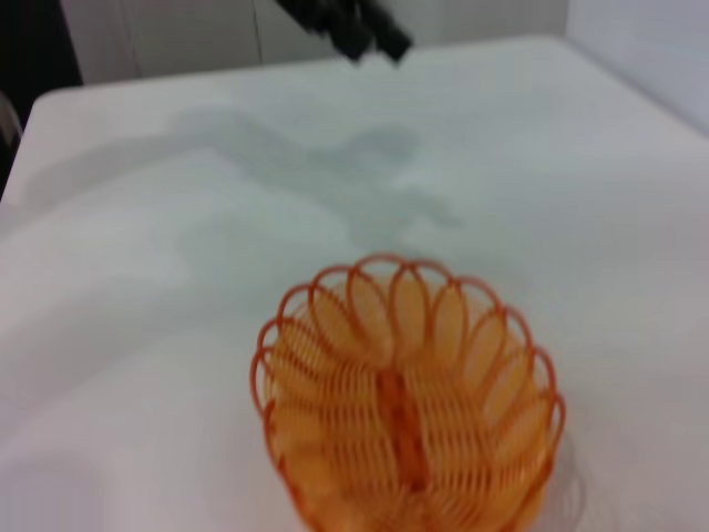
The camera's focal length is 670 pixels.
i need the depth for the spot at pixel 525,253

approximately 42.8 centimetres

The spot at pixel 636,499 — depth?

approximately 29.0 centimetres

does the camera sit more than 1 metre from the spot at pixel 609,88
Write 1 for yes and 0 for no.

0

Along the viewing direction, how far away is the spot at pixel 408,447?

approximately 30.2 centimetres

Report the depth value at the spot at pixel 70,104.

approximately 60.4 centimetres

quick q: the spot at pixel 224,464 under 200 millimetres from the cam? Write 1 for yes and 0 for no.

0

